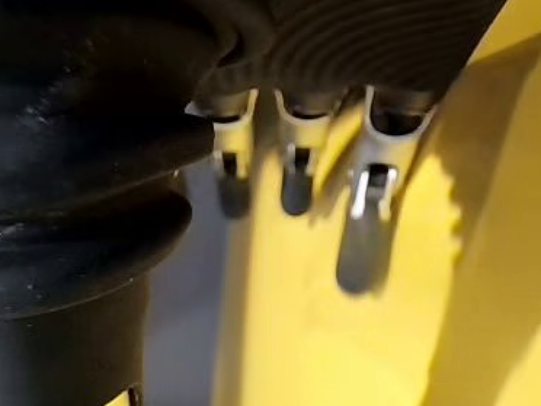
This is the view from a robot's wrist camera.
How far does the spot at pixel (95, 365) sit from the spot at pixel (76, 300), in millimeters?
16 mm
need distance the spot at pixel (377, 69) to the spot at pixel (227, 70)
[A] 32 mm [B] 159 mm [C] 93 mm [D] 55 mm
A
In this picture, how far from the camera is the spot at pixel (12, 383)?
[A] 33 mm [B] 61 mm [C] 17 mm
B
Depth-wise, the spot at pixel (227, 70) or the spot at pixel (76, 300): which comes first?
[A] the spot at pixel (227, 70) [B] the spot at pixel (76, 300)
B
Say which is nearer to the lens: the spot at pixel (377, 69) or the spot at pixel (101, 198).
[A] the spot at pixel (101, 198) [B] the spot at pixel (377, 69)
A
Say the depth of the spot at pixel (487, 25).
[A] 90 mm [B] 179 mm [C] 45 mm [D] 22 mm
A
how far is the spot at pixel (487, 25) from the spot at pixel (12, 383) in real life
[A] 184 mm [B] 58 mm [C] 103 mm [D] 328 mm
C
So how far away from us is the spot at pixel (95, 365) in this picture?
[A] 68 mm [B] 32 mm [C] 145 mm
A
